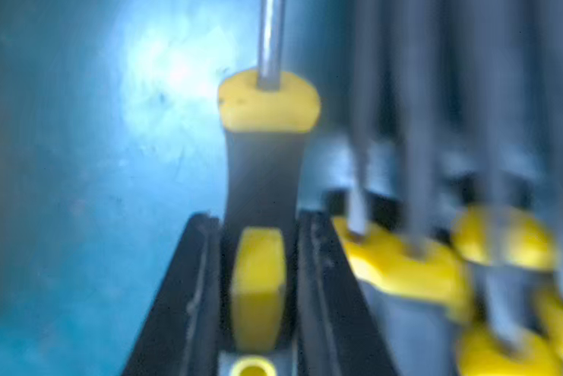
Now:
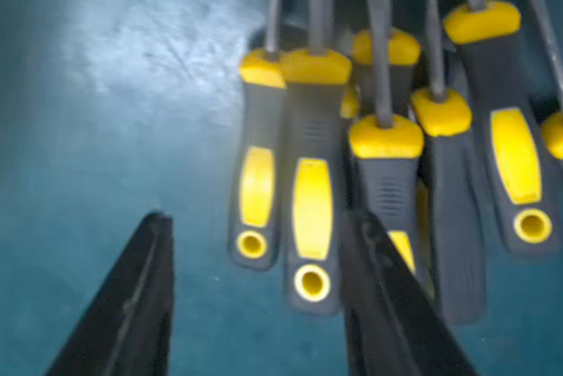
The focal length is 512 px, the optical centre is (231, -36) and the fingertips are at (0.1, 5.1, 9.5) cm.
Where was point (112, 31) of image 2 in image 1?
[168, 182]
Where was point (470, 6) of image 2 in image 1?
out of view
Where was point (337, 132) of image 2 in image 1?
[444, 350]
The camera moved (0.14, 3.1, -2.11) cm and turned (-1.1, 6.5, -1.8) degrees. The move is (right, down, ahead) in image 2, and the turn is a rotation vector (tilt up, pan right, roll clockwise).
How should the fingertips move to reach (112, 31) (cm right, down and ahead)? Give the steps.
Match in image 1: (168, 182)
Lens distortion: small
Corrected for the turn = (168, 182) rotated by (1.1, -6.5, 1.8) degrees = (102, 172)
Disparity in y = 172 − 31 = 141 px
Pixels from centre = 172 − (-36) = 208 px
Depth = (focal length × move down − pixels from centre × move ahead) ÷ disparity = (512 × 3.1 − 208 × (-2.11)) ÷ 141 = (1587.2 − (-438.88)) ÷ 141 = 2026.08 ÷ 141 = 14.4 cm
Right of the camera = (x − centre x) × depth ÷ focal length = (112 − 231) × 14.4 ÷ 512 = -3.3 cm
Down from the camera = (y − centre y) × depth ÷ focal length = (31 − (-36)) × 14.4 ÷ 512 = 1.9 cm
Offset = (right, down, depth) − fingertips = (-3.3, 1.9, 14.4) − (0.1, 5.1, 9.5) = (-3.4, -3.2, 4.9) cm
Would closing now pinch that exact spot? no
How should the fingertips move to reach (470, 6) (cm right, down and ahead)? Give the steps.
Match in image 1: out of view, so can't triangulate
Depth ≈ 12.6 cm
Right of the camera = (x − centre x) × depth ÷ focal length = (470 − 231) × 12.6 ÷ 512 = 5.9 cm
Down from the camera = (y − centre y) × depth ÷ focal length = (6 − (-36)) × 12.6 ÷ 512 = 1.0 cm
Offset = (right, down, depth) − fingertips = (5.9, 1.0, 12.6) − (0.1, 5.1, 9.5) = (5.8, -4.1, 3.1) cm
Would closing now pinch that exact spot? no
